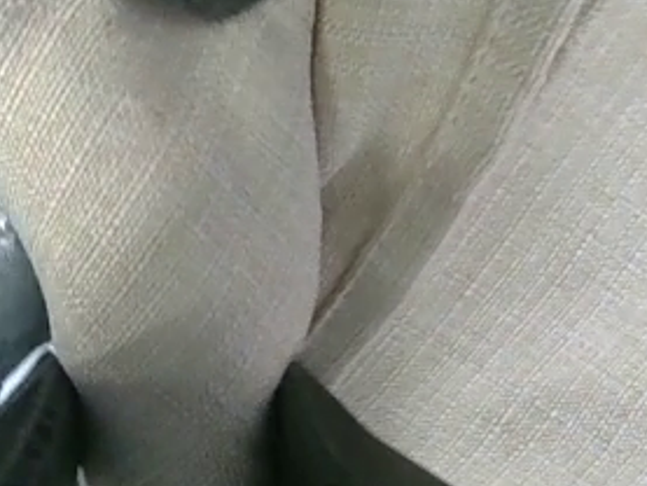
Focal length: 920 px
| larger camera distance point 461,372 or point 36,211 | point 461,372 |
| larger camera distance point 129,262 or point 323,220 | point 323,220 |
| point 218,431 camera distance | 13.3 cm |
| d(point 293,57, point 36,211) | 4.1 cm |
